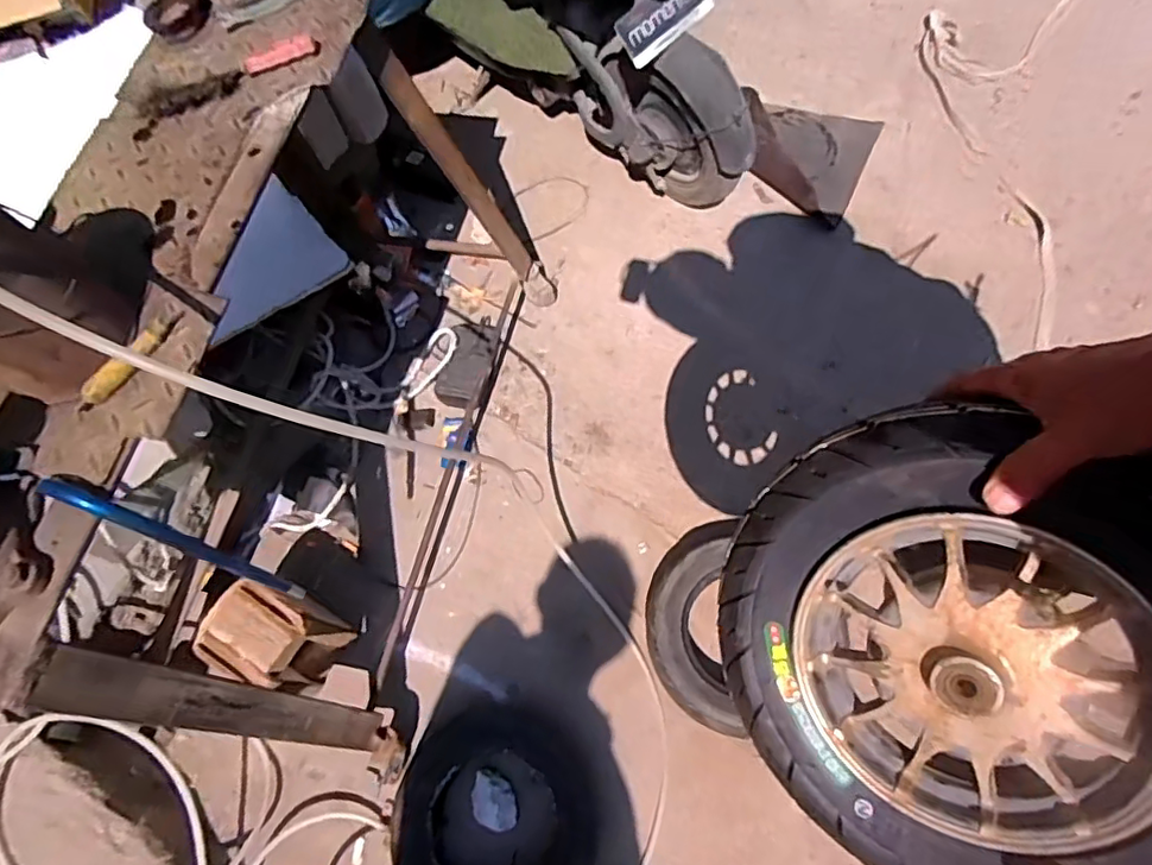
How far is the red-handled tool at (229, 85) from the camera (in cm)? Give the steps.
Opposite edges: (133, 136), (319, 43)
Actual size across the line of sight ≈ 25.7 cm
Size in the image = √((319 − 133)² + (136 − 43)²) = 208 px
Focal length ≈ 670 px
Depth = focal length × actual size / size in the image = 670 × 25.7 / 208 = 82.8 cm
